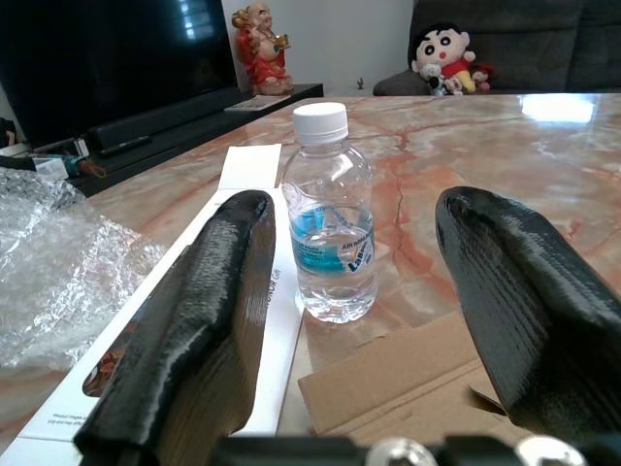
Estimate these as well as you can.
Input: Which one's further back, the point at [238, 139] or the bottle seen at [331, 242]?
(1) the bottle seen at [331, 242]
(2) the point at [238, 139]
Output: 2
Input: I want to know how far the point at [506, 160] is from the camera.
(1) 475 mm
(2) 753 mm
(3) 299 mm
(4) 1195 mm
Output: 1
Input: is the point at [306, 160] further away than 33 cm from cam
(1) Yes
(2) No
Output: 2
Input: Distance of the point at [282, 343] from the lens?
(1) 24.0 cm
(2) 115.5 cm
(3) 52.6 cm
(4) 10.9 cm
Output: 1
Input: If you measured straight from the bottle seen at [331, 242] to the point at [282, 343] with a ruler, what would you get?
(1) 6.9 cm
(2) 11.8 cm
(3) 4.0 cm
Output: 1
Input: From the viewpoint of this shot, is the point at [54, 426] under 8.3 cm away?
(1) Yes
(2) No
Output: 2
